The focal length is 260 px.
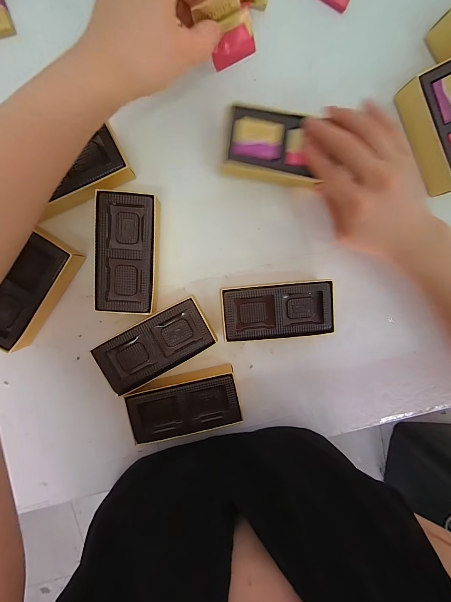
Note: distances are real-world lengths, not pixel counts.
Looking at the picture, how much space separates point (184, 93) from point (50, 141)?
13.4 cm

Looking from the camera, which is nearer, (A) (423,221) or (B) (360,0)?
(A) (423,221)

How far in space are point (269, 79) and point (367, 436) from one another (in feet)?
4.400

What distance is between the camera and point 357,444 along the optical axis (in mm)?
1135

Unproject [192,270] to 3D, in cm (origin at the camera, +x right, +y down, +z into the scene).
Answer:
(-3.6, -3.4, 28.3)

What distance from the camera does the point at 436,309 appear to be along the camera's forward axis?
26.8cm

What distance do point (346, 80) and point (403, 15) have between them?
3.34 inches

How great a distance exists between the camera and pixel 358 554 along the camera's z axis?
9.69 inches

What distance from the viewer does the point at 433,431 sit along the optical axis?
104.9 centimetres

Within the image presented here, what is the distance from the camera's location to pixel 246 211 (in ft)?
0.916

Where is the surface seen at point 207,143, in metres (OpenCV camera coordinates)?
(-0.018, -0.160, 0.261)

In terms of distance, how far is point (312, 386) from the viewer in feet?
1.004

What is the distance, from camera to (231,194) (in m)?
0.276

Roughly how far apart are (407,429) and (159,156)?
139.5cm

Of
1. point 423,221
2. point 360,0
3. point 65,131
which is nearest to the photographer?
point 65,131

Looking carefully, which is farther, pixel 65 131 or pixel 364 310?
pixel 364 310

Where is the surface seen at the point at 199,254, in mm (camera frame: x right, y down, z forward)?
(-28, -52, 283)

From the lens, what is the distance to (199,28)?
198 mm

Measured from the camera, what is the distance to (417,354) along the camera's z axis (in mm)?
306

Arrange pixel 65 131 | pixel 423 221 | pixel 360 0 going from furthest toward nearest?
pixel 360 0
pixel 423 221
pixel 65 131

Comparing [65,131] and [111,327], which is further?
[111,327]

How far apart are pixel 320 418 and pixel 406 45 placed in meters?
0.408

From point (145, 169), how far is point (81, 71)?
97 mm
